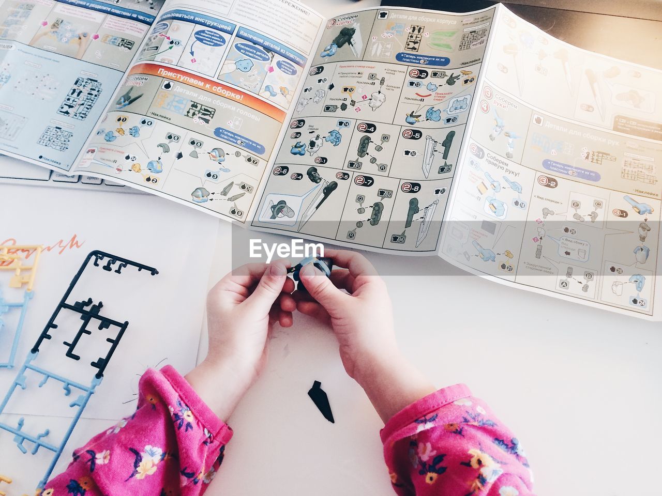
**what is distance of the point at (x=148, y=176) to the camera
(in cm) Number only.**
61.1

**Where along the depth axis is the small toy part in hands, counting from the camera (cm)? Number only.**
56.5

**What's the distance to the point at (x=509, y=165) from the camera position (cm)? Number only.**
61.7

